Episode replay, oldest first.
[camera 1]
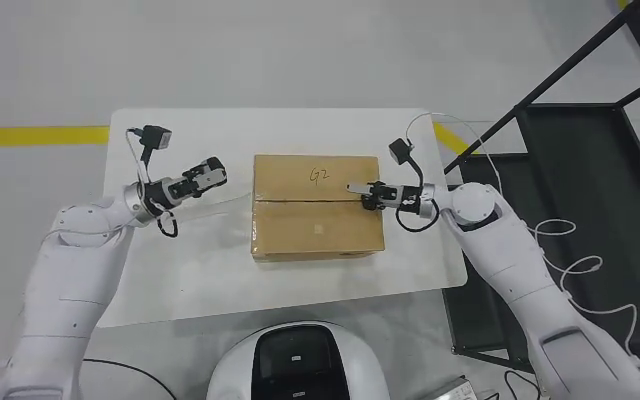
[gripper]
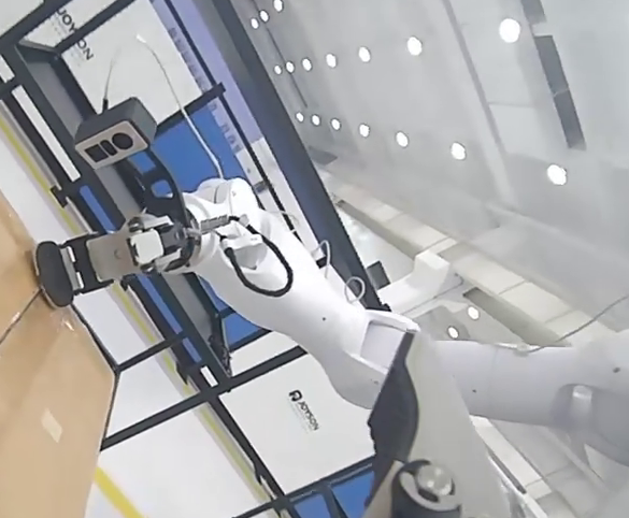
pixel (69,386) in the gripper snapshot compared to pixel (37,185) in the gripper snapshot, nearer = Pixel (69,386) in the gripper snapshot.
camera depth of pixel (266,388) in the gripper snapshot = 10.8 ft.
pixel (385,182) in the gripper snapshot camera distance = 22.5 ft.
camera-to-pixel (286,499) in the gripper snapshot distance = 5.8 ft.
